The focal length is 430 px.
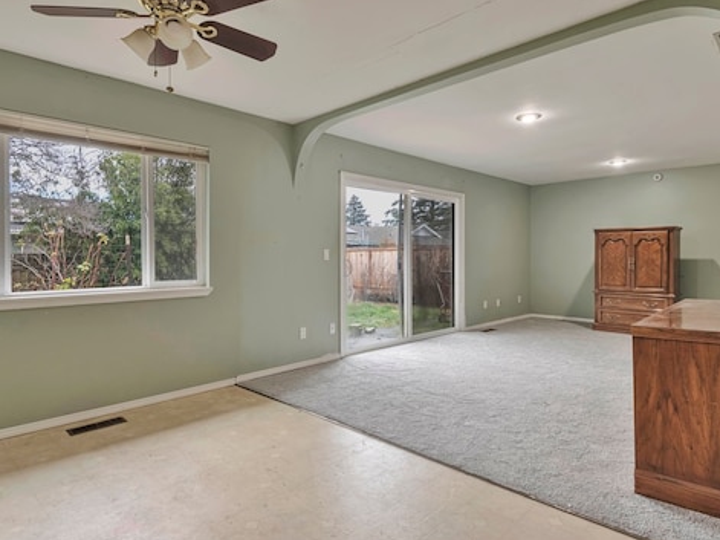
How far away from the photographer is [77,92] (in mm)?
2900

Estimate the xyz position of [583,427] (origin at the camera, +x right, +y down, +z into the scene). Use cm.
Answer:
(143, 101, 282)

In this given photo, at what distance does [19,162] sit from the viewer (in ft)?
9.09

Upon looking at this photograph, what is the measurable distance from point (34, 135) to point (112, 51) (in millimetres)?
776

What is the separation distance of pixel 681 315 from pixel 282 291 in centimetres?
307

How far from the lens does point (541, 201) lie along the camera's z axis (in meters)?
7.74

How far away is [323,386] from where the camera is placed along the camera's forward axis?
3671 mm

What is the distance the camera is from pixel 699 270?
6.28 m

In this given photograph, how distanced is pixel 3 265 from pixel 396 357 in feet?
11.4

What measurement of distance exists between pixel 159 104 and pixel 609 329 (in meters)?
6.36

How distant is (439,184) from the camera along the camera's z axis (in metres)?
6.01

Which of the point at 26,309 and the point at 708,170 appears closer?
the point at 26,309

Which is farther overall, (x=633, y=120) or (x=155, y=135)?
(x=633, y=120)

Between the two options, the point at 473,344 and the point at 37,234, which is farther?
the point at 473,344

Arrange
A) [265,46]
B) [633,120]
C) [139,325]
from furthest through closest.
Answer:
[633,120], [139,325], [265,46]

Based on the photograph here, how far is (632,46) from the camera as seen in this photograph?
8.82 ft

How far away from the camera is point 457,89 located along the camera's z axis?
3356 mm

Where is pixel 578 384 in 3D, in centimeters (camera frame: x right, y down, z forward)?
(186, 97, 374)

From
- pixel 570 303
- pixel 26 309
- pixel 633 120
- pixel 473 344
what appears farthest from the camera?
pixel 570 303

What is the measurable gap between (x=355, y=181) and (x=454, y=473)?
11.1 ft

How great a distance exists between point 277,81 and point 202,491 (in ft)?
8.71

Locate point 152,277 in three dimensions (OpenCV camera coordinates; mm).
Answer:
(-1634, 58, 3379)

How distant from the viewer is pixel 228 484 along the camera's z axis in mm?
2146
